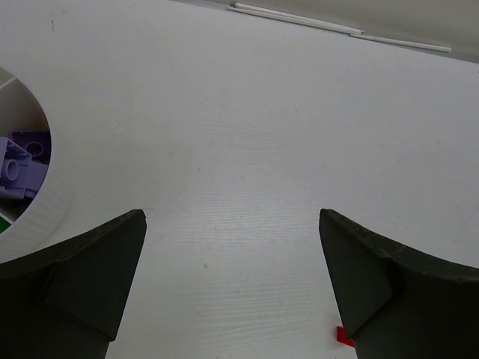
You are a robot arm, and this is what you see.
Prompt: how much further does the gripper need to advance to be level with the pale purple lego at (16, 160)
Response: Roughly 5.1 cm

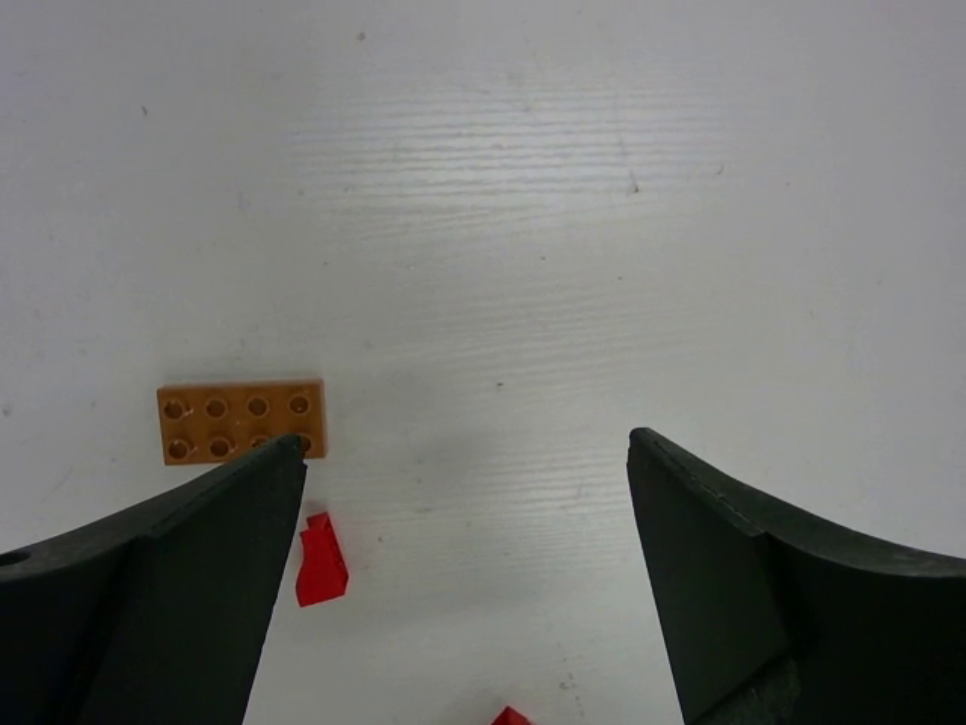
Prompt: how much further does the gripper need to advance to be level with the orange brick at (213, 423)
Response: Roughly 5.3 cm

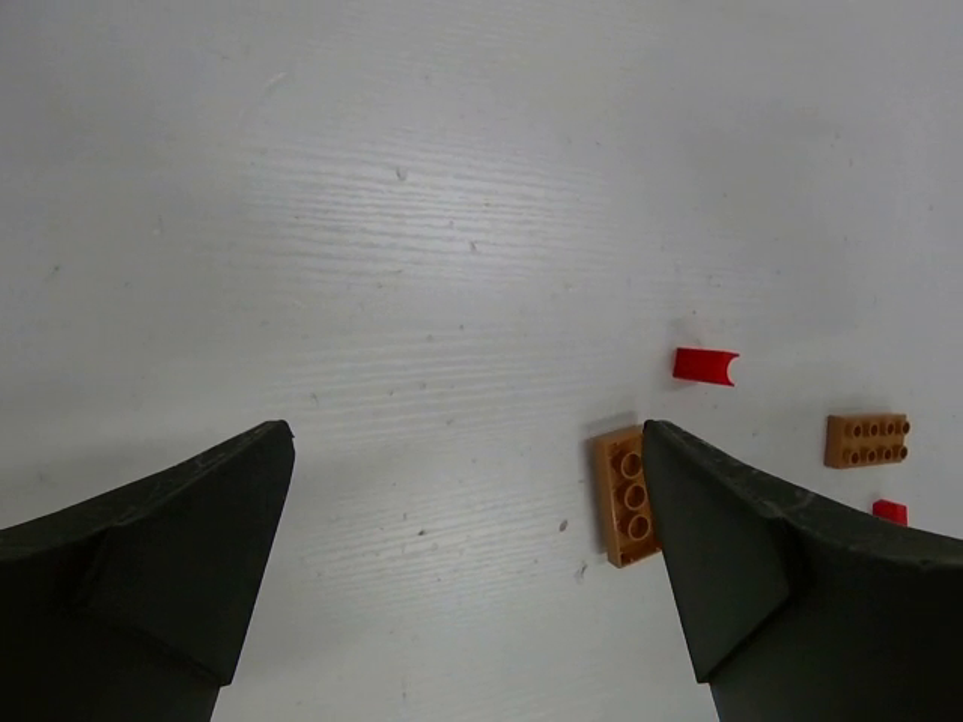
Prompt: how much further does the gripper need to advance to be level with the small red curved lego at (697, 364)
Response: Roughly 10.0 cm

